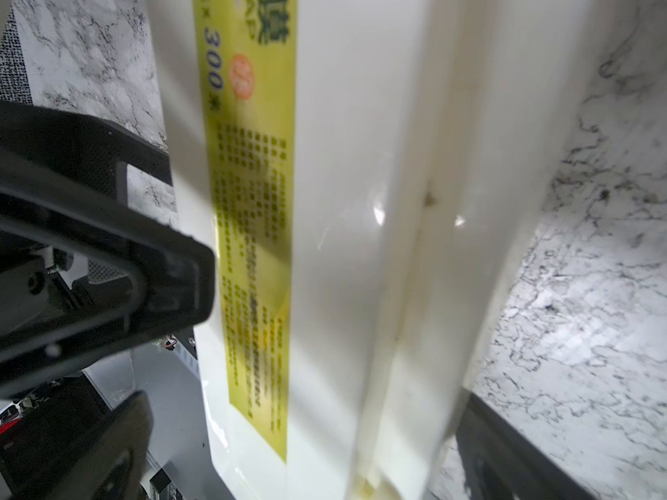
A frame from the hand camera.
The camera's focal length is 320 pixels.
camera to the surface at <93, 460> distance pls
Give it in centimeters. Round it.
7
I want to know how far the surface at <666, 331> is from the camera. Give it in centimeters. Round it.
13
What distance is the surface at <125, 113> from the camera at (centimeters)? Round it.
26
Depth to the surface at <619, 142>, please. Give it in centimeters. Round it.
12
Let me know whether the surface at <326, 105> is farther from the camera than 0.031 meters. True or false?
true
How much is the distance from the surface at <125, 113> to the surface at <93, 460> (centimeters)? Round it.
28
